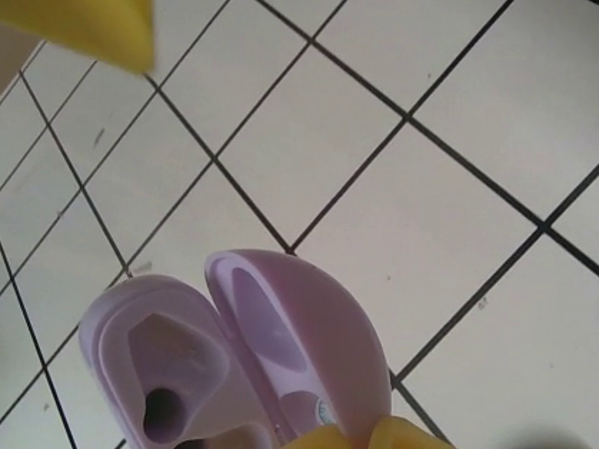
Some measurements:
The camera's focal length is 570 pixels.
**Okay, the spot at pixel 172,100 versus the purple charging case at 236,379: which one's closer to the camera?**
purple charging case at 236,379

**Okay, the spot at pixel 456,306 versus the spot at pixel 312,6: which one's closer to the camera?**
spot at pixel 456,306

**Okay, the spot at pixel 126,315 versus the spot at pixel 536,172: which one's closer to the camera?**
spot at pixel 126,315

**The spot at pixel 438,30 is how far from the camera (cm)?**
31.5

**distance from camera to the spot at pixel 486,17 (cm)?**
29.9

